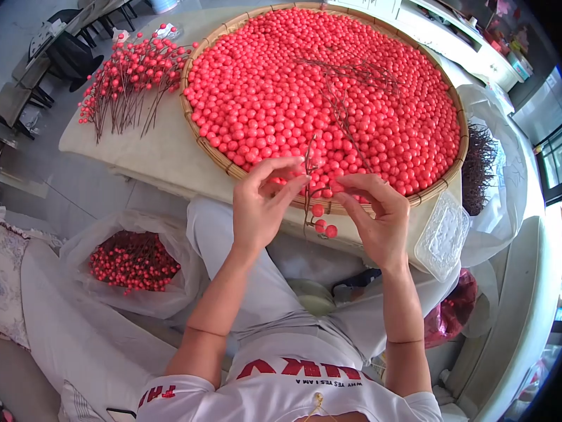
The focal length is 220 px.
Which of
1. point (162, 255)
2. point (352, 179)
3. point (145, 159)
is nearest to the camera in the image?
point (352, 179)

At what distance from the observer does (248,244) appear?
239 millimetres

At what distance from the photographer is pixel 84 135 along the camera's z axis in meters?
0.44

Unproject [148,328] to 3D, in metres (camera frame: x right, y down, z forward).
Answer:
(-0.471, 0.433, 0.588)

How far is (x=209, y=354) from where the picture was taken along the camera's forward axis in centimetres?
23.6

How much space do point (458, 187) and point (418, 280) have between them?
25.5cm

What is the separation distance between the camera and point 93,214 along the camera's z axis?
95.6 centimetres

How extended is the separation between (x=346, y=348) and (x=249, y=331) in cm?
22.7

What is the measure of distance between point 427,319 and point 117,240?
1.20m

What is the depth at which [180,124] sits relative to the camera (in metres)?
0.43

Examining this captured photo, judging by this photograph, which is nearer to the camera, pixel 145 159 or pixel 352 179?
pixel 352 179

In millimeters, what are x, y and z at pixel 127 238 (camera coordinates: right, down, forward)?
(-603, 109, 695)

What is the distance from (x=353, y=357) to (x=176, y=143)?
1.986ft

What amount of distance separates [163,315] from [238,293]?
495 millimetres

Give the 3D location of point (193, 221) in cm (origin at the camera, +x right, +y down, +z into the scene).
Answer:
(-19.2, 2.4, 44.8)

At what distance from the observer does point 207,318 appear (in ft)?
0.94

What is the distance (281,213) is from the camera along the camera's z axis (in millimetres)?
244

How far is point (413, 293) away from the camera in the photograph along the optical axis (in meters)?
0.25

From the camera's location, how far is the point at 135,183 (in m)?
0.94

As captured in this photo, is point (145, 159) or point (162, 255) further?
point (162, 255)

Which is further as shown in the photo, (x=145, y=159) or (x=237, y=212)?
(x=145, y=159)

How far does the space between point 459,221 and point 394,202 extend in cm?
32.0

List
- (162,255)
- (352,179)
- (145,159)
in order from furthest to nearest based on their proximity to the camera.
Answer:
(162,255) → (145,159) → (352,179)
